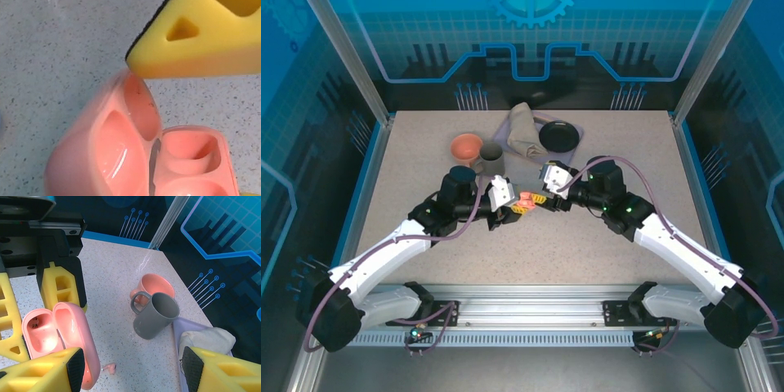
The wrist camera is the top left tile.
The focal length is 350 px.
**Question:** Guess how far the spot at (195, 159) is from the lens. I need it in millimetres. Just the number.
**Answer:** 99

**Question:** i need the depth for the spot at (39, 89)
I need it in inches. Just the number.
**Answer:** 18.1

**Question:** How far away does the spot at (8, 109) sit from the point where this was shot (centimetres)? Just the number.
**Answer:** 44.8

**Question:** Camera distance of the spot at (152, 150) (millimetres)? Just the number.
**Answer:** 89

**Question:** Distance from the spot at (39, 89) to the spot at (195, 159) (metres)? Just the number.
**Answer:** 0.383

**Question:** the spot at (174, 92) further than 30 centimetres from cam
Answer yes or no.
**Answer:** Yes.

